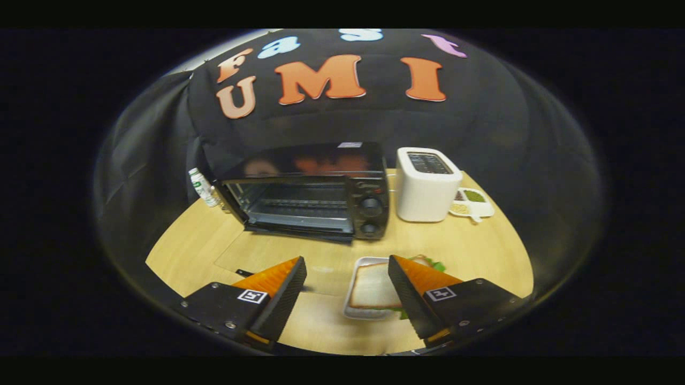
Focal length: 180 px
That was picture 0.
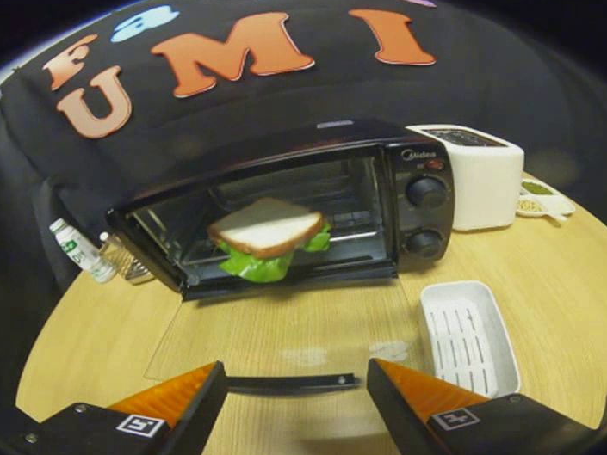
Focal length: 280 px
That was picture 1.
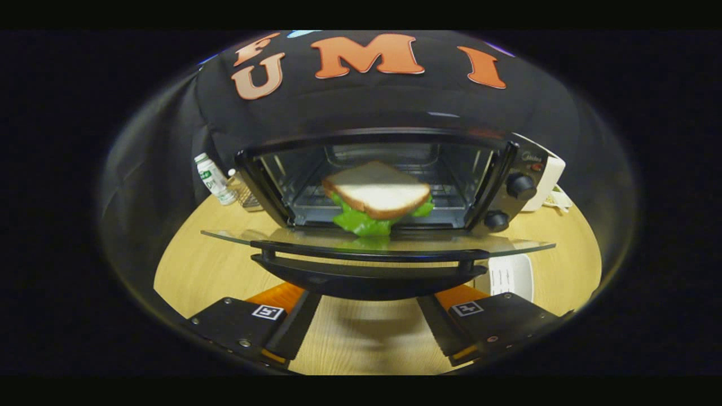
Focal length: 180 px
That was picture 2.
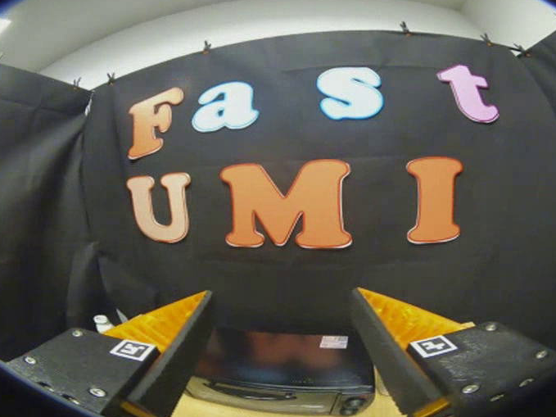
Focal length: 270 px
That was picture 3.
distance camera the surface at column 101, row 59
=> Approx. 1067 millimetres.
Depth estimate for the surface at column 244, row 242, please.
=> Approx. 768 millimetres.
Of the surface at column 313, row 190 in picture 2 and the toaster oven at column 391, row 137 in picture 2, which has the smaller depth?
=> The toaster oven at column 391, row 137 in picture 2.
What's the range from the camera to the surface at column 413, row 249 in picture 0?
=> Approx. 337 millimetres.
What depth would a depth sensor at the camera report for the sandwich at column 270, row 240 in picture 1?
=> Approx. 278 millimetres.
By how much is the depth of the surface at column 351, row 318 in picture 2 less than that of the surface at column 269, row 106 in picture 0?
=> 408 millimetres.
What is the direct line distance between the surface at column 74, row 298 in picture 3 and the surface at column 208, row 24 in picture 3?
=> Approx. 1494 millimetres.
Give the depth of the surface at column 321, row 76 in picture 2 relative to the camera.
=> Approx. 440 millimetres.
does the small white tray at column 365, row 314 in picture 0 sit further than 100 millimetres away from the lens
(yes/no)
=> Yes.
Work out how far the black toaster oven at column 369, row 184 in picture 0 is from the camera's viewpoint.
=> Approx. 248 millimetres.
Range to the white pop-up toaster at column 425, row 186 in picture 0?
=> Approx. 318 millimetres.
